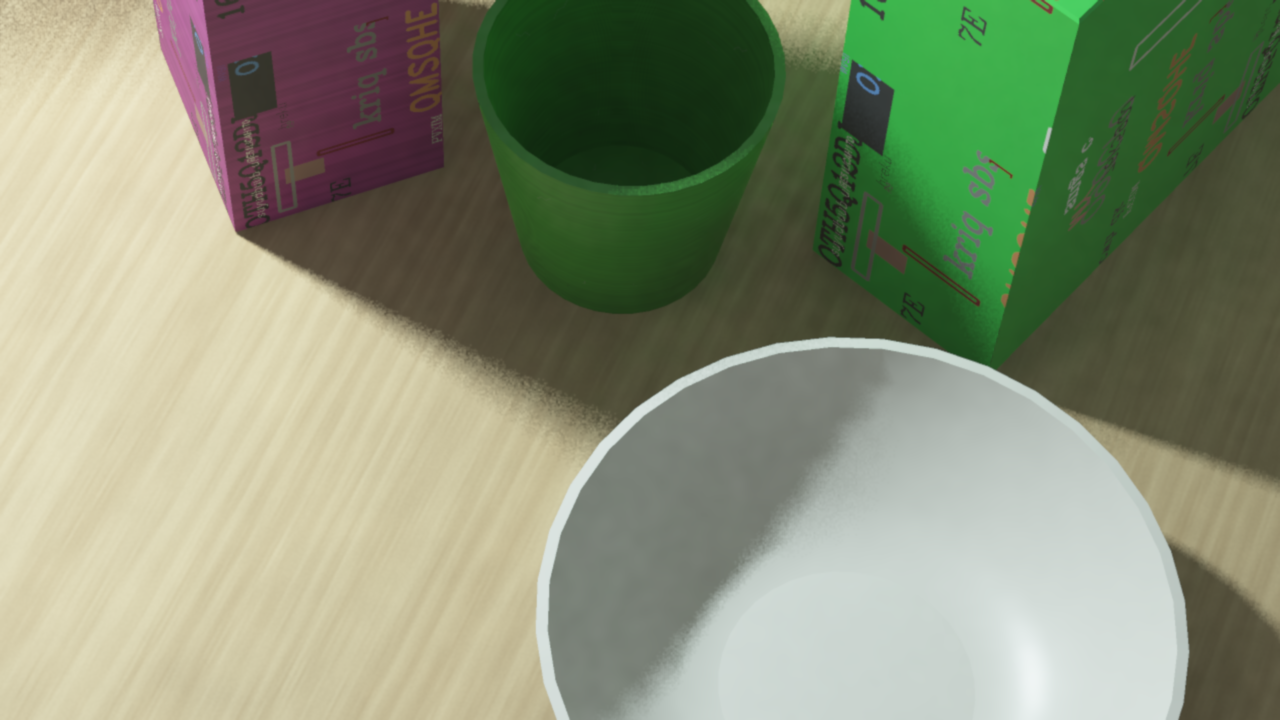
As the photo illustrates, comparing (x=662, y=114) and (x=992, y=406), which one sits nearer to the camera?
(x=992, y=406)

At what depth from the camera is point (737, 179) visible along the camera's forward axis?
2.709 ft

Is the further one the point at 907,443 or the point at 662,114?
the point at 662,114

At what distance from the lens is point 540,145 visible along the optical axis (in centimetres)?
88.8

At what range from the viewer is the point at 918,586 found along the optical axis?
833 millimetres

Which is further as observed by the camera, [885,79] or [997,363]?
[997,363]

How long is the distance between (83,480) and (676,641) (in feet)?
0.567

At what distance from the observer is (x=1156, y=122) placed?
843 millimetres

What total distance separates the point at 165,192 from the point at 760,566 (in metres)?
0.213

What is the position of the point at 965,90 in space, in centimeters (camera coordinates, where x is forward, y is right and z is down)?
(78.1, 8.4, -7.0)

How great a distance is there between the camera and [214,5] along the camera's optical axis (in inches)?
31.43

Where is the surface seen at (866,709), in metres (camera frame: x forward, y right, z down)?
(0.813, 0.061, 0.094)

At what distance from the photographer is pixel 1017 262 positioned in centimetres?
81.9

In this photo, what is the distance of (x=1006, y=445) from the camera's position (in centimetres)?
82.6

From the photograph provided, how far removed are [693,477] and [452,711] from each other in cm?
9.1

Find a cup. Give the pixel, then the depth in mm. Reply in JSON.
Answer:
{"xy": [626, 129], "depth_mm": 901}

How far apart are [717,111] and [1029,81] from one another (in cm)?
13.9

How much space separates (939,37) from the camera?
774 mm
